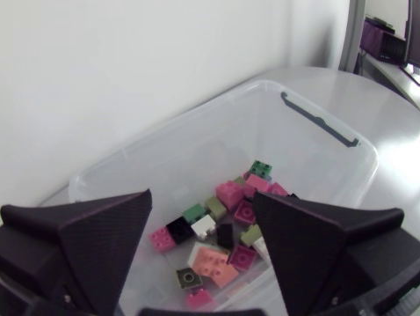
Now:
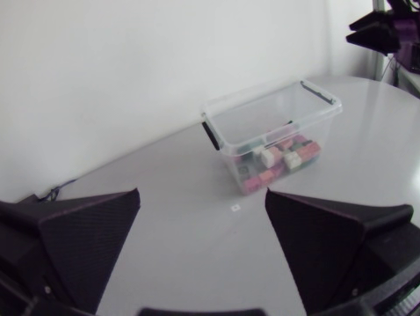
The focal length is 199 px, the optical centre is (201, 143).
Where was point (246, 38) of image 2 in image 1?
[173, 16]
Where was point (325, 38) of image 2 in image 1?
[286, 19]
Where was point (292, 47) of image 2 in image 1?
[243, 30]
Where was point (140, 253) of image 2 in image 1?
out of view
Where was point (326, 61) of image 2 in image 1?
[285, 50]
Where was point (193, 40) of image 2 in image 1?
[80, 29]
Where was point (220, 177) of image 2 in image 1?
[146, 276]
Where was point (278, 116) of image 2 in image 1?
[235, 159]
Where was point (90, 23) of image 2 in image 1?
out of view
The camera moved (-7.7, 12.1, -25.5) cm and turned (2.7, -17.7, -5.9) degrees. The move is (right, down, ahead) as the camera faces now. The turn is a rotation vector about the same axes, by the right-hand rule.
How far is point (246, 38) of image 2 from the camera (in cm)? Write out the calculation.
Match in image 1: (173, 16)
Lens distortion: too large to triangulate
Estimated depth ≈ 62.8 cm
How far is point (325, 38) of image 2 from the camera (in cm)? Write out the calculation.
Match in image 1: (286, 19)
Lens distortion: too large to triangulate
Estimated depth ≈ 74.3 cm
